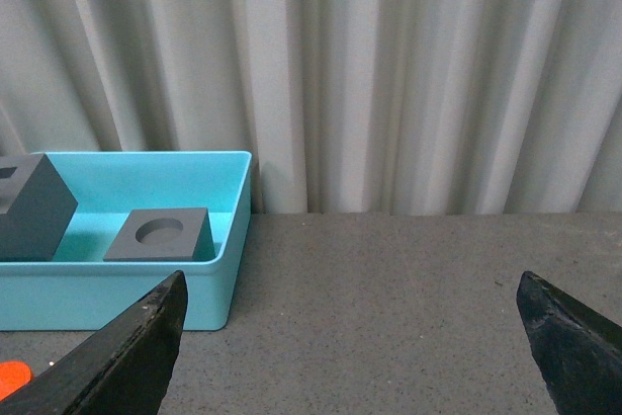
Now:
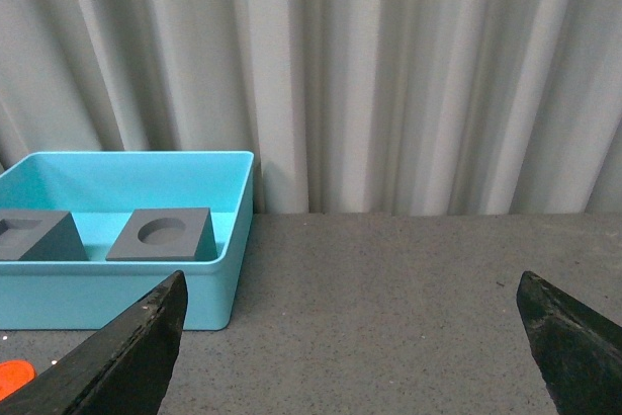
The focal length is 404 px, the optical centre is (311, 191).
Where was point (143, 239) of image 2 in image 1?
[140, 239]
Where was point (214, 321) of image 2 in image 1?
[212, 321]
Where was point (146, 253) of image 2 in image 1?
[143, 253]
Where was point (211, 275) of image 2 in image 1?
[209, 275]
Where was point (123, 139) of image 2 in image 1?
[121, 139]
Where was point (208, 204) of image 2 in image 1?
[206, 204]
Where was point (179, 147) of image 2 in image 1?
[177, 147]
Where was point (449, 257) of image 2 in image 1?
[447, 257]
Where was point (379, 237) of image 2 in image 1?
[378, 237]
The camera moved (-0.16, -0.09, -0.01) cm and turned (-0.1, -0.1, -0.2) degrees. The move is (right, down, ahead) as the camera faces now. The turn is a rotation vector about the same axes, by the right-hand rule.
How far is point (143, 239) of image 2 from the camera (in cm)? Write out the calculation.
In image 1: (140, 239)
Lens distortion: small
Without the rotation = (140, 239) rotated by (0.1, 0.1, 0.2) degrees = (141, 238)
Disparity in x = 141 - 143 = -2 px, too small to triangulate
Depth by eye: about 44.5 cm
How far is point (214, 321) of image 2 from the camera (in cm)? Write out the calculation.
In image 1: (212, 321)
Lens distortion: small
Without the rotation = (212, 321) rotated by (0.1, 0.1, 0.2) degrees = (212, 320)
Disparity in x = 212 - 214 = -2 px, too small to triangulate
Depth by eye: about 41.3 cm
